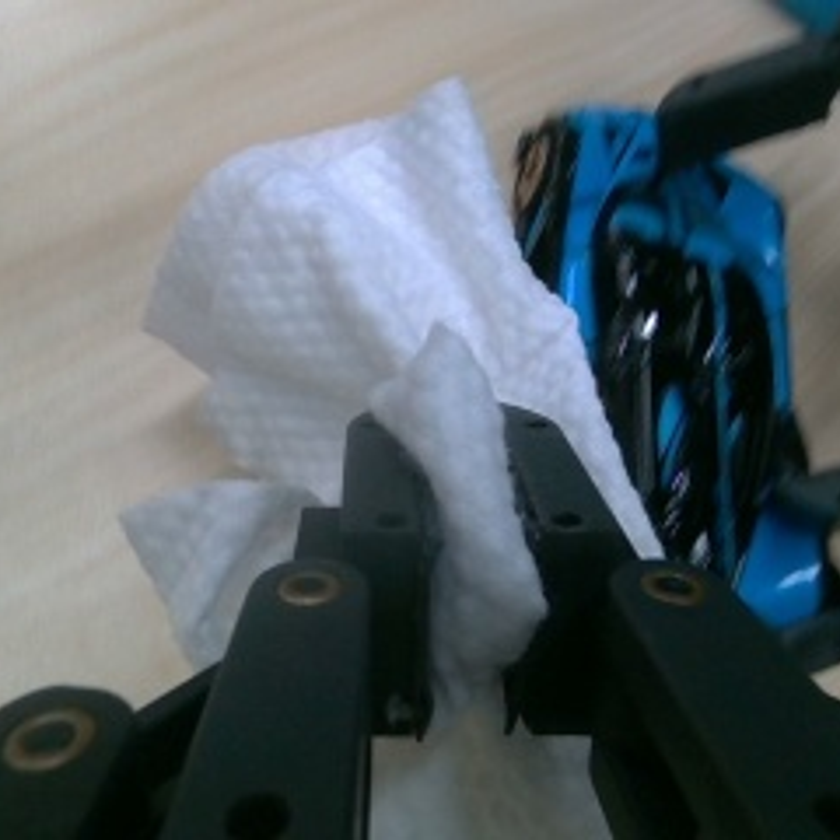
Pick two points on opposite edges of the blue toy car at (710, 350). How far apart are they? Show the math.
Physical span ≈ 12.7 cm
Edges: (595, 109), (822, 586)
Span in pixels = sqrt((822 - 595)^2 + (586 - 109)^2) = 528 px
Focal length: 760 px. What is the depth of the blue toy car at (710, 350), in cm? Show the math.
Depth = focal length * physical span / span in pixels = 760 * 12.7 / 528 = 18.3 cm
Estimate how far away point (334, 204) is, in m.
0.10
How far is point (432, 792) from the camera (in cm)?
8.4
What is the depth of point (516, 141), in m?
0.21
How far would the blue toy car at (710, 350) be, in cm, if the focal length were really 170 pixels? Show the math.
Depth = focal length * physical span / span in pixels = 170 * 12.7 / 528 = 4.1 cm
